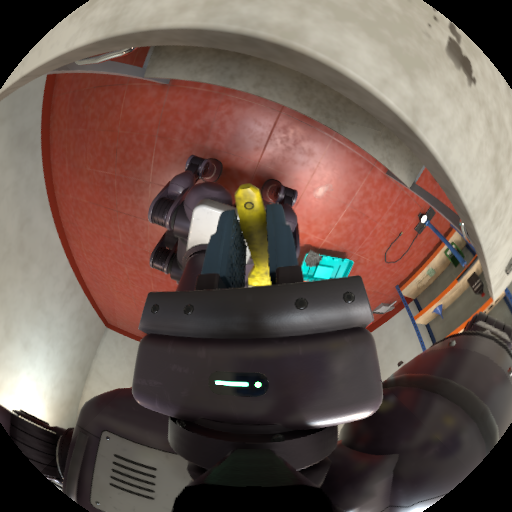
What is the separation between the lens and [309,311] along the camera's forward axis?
0.195ft

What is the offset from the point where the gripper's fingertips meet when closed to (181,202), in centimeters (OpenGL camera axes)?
(-24.0, 15.3, -41.5)

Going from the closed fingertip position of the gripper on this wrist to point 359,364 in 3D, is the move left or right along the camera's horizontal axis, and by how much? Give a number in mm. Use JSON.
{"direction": "right", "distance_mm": 32}

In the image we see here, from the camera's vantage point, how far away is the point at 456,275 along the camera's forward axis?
1.043 m

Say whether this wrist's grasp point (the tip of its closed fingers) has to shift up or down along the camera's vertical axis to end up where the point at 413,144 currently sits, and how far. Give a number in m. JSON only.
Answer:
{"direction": "up", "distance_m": 0.056}

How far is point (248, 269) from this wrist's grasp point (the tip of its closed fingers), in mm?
502

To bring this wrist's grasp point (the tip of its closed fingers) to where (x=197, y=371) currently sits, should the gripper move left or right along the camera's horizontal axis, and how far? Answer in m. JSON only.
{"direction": "left", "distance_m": 0.019}

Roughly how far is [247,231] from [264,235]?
13 mm

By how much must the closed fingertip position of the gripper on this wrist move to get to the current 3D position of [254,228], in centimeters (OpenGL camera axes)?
(-0.1, -0.1, 0.5)

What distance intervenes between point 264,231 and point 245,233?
0.044 ft

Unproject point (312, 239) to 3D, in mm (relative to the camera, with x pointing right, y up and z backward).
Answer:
(380, 111, -1196)

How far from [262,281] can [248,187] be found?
100mm

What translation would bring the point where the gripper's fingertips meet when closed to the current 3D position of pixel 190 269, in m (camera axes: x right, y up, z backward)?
(-0.169, -0.055, -0.324)

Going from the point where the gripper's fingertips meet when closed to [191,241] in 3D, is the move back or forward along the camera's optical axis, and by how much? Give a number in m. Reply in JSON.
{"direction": "forward", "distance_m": 0.365}

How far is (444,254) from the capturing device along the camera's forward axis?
107.7 cm

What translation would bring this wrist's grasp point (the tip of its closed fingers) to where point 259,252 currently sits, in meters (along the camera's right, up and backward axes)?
(0.003, -0.017, -0.015)

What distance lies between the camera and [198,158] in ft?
1.997

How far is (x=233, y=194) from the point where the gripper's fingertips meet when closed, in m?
0.953

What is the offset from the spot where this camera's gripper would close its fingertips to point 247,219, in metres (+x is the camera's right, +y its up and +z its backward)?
(-0.005, 0.004, 0.011)

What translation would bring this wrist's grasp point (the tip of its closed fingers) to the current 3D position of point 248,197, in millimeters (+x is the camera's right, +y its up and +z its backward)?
(-4, 15, 24)
